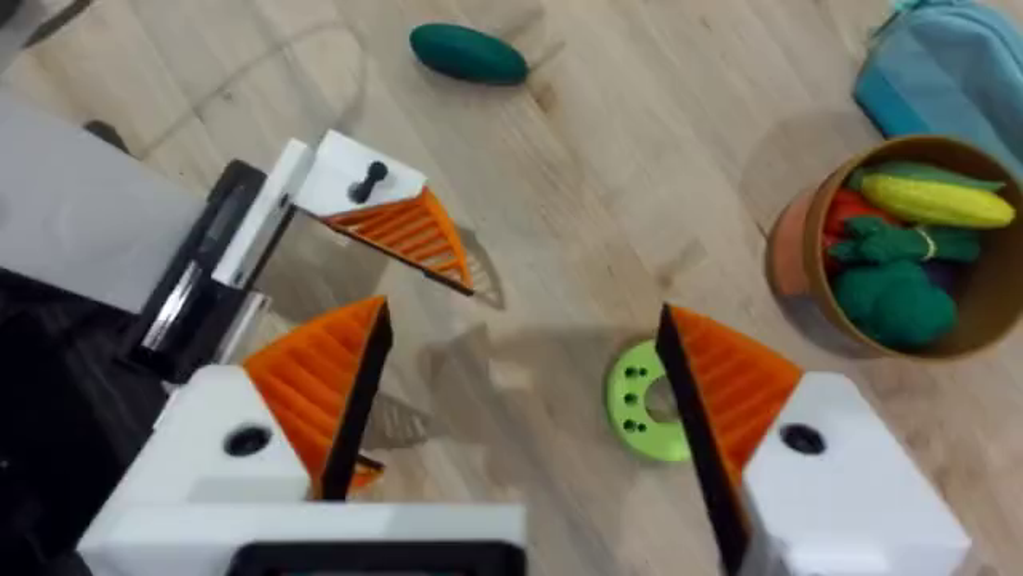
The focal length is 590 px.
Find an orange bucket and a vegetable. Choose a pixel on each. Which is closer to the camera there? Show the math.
Orange bucket: at (871, 264), depth ≈ 37.1 cm
Vegetable: at (467, 53), depth ≈ 42.9 cm
Comparison: 37.1 < 42.9
Closer: orange bucket
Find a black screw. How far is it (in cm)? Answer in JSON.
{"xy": [371, 178], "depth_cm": 27.0}
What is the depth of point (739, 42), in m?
0.46
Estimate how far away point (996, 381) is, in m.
0.44
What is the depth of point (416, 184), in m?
0.28
